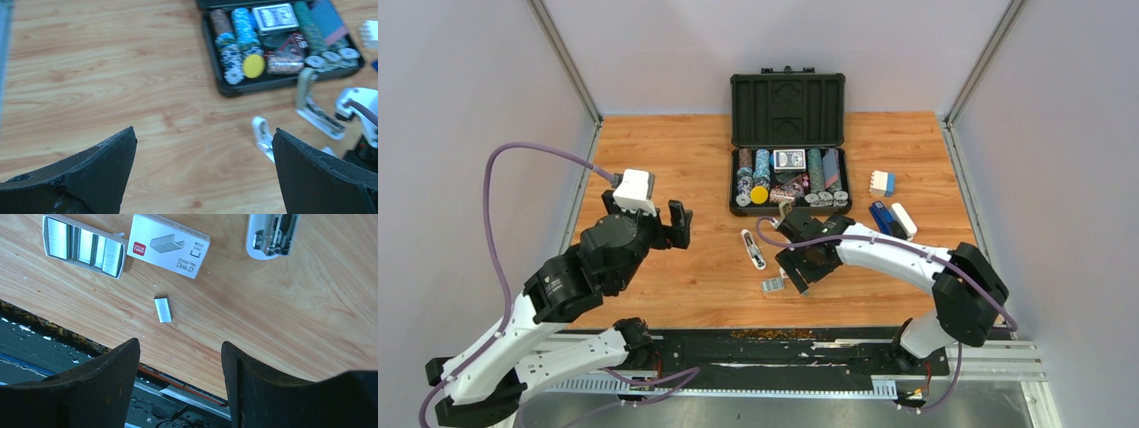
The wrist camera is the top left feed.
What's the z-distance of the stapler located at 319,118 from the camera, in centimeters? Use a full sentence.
The distance between the lens and the stapler located at 319,118 is 46.0 centimeters.

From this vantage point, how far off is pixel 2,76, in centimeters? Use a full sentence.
The range from the camera to pixel 2,76 is 53.8 centimeters.

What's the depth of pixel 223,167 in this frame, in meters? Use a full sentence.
Pixel 223,167 has a depth from the camera of 0.447 meters.

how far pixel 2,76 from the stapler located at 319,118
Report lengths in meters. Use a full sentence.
As the crow flies, pixel 2,76 to the stapler located at 319,118 is 0.672 meters.

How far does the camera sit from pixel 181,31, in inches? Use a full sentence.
Pixel 181,31 lies at roughly 22.9 inches from the camera.

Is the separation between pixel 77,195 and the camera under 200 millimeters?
yes

